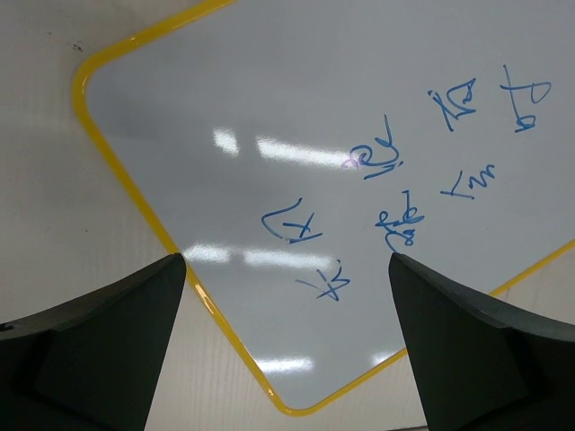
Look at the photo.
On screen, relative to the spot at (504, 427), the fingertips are higher.
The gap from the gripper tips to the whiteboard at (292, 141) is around 91 mm.
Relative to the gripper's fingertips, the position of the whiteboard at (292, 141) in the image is higher.
